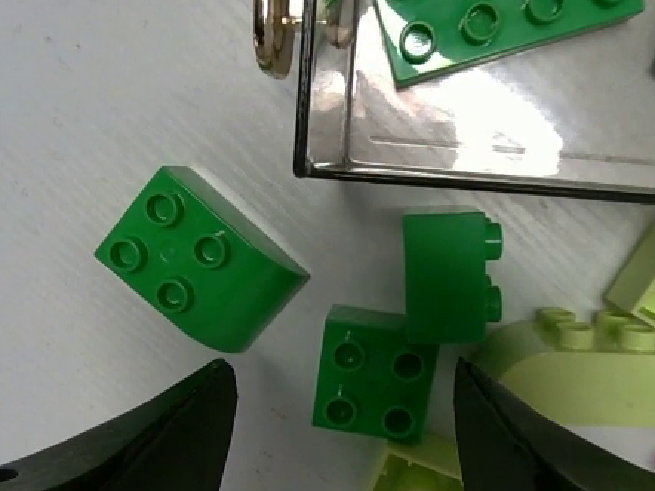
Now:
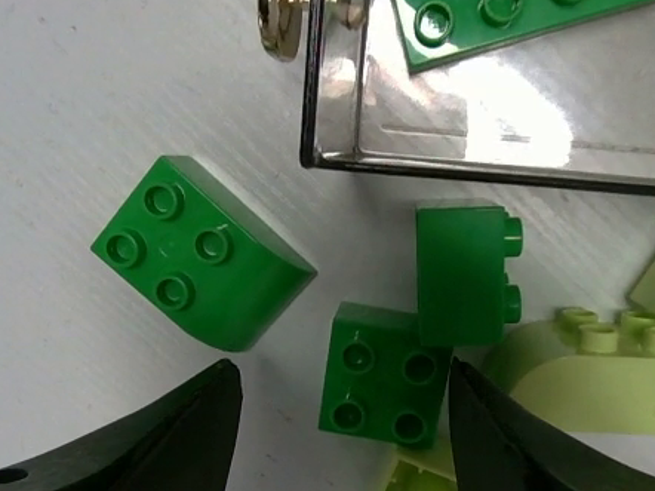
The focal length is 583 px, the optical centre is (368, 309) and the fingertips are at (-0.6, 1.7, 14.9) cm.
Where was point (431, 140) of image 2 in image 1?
[417, 150]
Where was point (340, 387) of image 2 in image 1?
[332, 385]
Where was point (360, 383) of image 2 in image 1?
[351, 381]
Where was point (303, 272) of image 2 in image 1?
[296, 276]
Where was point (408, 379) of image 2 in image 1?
[397, 376]
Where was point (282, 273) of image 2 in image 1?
[276, 277]
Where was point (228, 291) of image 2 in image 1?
[226, 294]
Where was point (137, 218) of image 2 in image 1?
[138, 226]
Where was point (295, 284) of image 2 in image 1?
[289, 287]
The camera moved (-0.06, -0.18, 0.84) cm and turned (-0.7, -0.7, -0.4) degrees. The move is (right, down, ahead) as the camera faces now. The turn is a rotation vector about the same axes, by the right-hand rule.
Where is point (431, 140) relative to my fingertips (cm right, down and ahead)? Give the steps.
In image 1: (417, 150)
Lens distortion: small
Without the rotation = (417, 150) rotated by (0.7, 0.7, 0.4) degrees = (426, 143)
Shift in x = 426 − 431 = -5 px, too small to triangulate
Depth by eye ≈ 15.3 cm
Right of the camera = (x − centre x) × depth ÷ focal length = (431 − 368) × 15.3 ÷ 583 = 1.7 cm
Down from the camera = (y − centre y) × depth ÷ focal length = (140 − 309) × 15.3 ÷ 583 = -4.4 cm
From the fingertips = (right, down, depth) − fingertips = (1.7, -4.4, 15.3) − (-0.6, 1.7, 14.9) = (2.3, -6.1, 0.4) cm
Is that point where the fingertips would close? no
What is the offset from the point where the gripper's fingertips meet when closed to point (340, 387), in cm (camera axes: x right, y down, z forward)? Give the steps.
In image 1: (332, 385)
Lens distortion: small, but the parallax is too slight for a reliable depth
Depth by eye ≈ 14.9 cm
Right of the camera = (x − centre x) × depth ÷ focal length = (340 − 368) × 14.9 ÷ 583 = -0.7 cm
Down from the camera = (y − centre y) × depth ÷ focal length = (387 − 309) × 14.9 ÷ 583 = 2.0 cm
From the fingertips = (right, down, depth) − fingertips = (-0.7, 2.0, 14.9) − (-0.6, 1.7, 14.9) = (-0.1, 0.3, 0.0) cm
Is that point where the fingertips would close? yes
